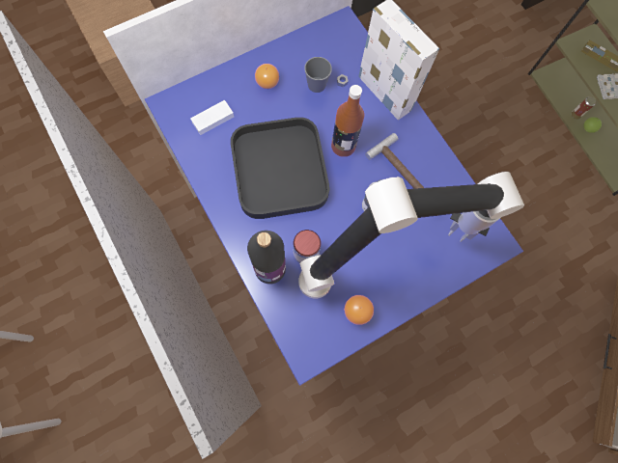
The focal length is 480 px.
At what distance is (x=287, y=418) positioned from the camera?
2.062 m

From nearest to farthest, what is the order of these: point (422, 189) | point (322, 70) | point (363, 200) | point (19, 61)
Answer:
point (422, 189), point (19, 61), point (363, 200), point (322, 70)

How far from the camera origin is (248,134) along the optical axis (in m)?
1.483

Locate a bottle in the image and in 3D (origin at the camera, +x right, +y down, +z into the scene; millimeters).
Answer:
(267,256), at (-94, 56, 1110)

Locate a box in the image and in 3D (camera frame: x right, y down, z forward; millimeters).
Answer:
[212, 118], at (-291, -344, 1468)

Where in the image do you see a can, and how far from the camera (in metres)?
(306, 245), 1.278 metres

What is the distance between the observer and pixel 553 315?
222.5 cm

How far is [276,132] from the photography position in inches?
58.58

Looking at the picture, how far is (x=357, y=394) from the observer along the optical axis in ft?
6.887

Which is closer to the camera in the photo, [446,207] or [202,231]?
[446,207]

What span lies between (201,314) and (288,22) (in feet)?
3.332

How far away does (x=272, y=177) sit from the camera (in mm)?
1446

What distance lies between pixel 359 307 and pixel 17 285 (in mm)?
1710

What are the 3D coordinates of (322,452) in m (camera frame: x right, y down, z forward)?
(0.055, 0.928, 2.027)

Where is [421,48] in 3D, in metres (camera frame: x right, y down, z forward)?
(0.287, -0.467, 1.237)

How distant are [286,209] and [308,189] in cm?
11.0

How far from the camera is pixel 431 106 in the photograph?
2519 mm

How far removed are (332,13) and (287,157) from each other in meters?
0.555

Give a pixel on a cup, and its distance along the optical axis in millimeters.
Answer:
(318,71), 1527 millimeters

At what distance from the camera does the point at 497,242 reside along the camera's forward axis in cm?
141.3

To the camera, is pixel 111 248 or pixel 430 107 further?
pixel 430 107
